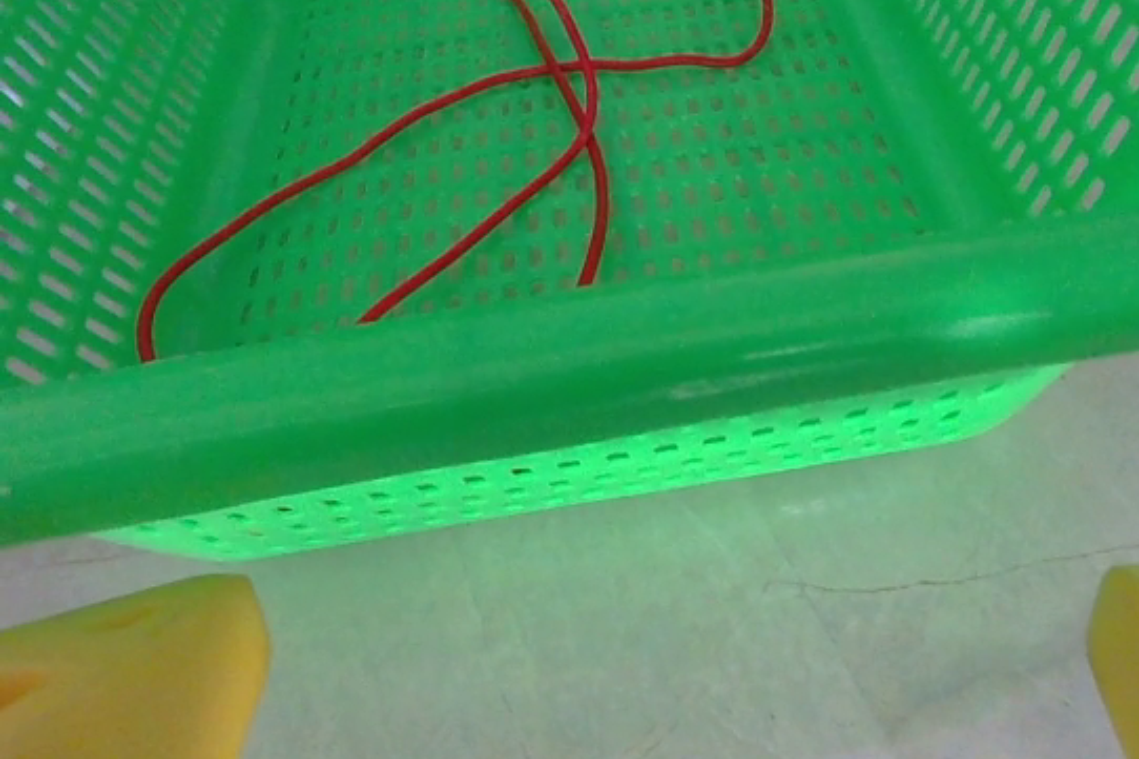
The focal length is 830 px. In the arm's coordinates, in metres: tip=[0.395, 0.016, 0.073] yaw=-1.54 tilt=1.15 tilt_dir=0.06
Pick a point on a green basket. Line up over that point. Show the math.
Green basket: pixel (633, 366)
Spot straight below the gripper: (698, 741)
Offset right in the image ≈ -0.002 m
Offset up in the image ≈ 0.012 m
Image right, in the arm's axes = (cos(yaw), sin(yaw)) = (cos(-1.54), sin(-1.54)) = (0.031, -1.000)
Image up, in the arm's axes = (-sin(yaw), cos(yaw)) = (1.000, 0.031)
Move = offset right · image right + offset up · image up = -0.002 · (0.031, -1.000) + 0.012 · (1.000, 0.031) = (0.012, 0.002) m
Goal = tip + move = (0.395, 0.016) + (0.012, 0.002) = (0.407, 0.018) m
Length of the move = √(0.012² + 0.002²) = 0.012 m
Lined up before moving (within 0.02 m)? 0.012 < 0.02, so yes
